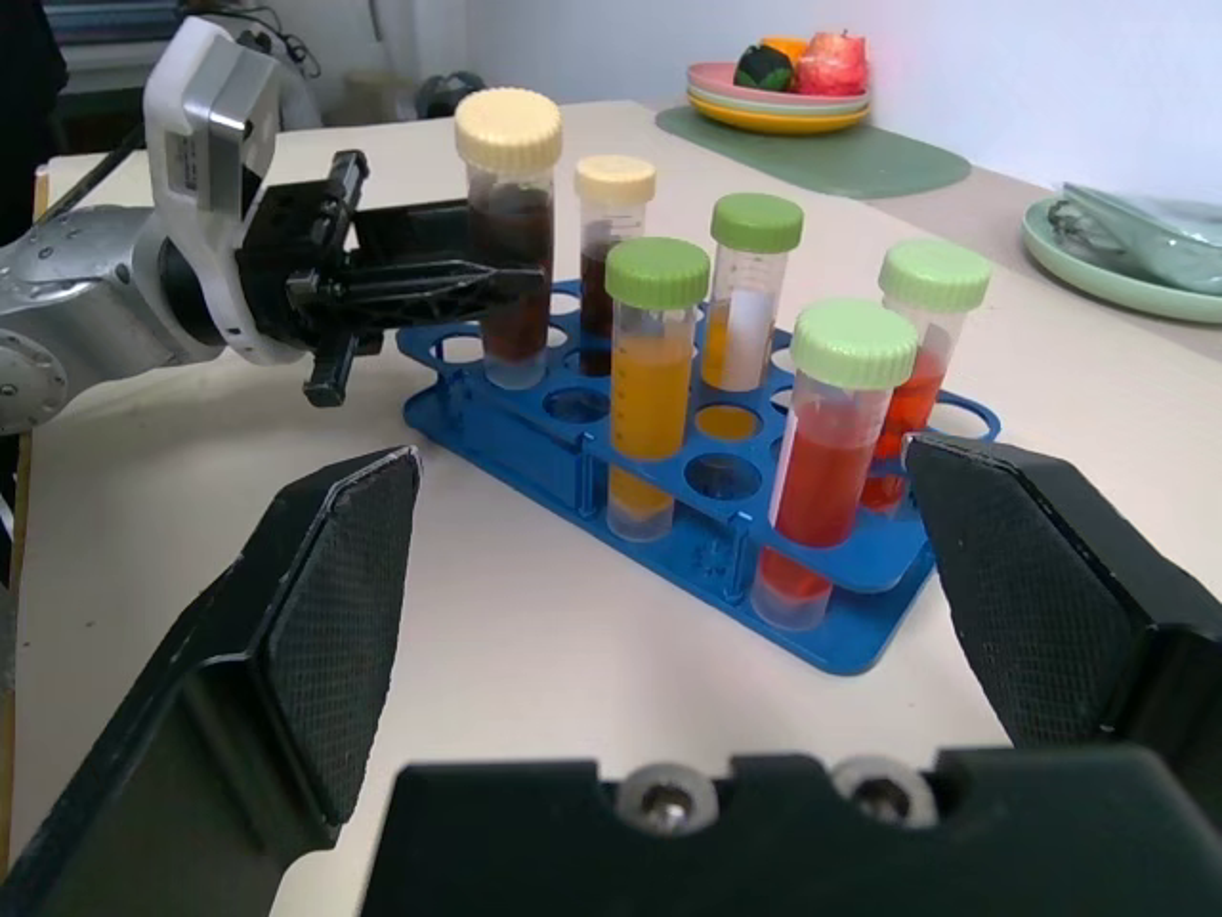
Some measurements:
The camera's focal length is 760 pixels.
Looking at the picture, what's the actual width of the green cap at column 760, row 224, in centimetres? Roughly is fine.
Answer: Close to 3 cm.
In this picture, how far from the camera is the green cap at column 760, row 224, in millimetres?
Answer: It's about 287 mm away.
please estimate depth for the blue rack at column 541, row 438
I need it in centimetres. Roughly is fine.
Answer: That's 32 cm.
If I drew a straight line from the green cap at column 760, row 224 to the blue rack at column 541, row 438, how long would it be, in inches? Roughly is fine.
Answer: Estimated: 5 in.
